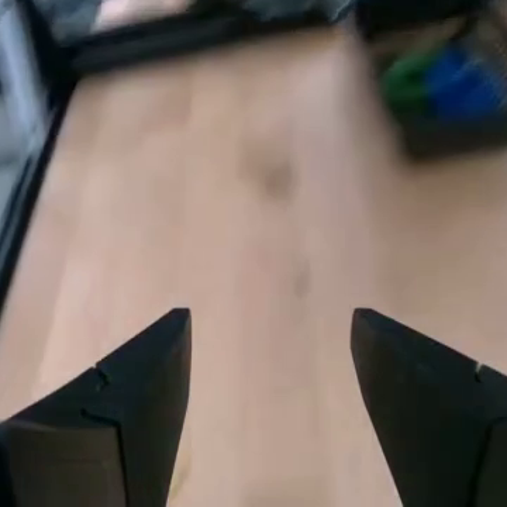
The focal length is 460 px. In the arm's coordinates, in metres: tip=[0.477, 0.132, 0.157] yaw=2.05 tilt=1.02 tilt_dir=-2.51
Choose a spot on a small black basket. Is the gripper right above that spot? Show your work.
Small black basket: pixel (466, 23)
Spot straight below the gripper: (332, 472)
Offset right in the picture: about 0.155 m
Offset up in the picture: about 0.333 m
Picture right, in the arm's axes = (cos(yaw), sin(yaw)) = (cos(2.05), sin(2.05)) = (-0.461, 0.887)
Picture up, in the arm's axes = (-sin(yaw), cos(yaw)) = (-0.887, -0.461)
Move = offset right * picture right + offset up * picture up = 0.155 * (-0.461, 0.887) + 0.333 * (-0.887, -0.461) = (-0.367, -0.016) m
Target = tip + move = (0.477, 0.132) + (-0.367, -0.016) = (0.110, 0.116) m
Distance to move = sqrt((-0.367)^2 + (-0.016)^2) = 0.367 m
Lined up (within 0.02 m)? 0.367 >= 0.02, so no
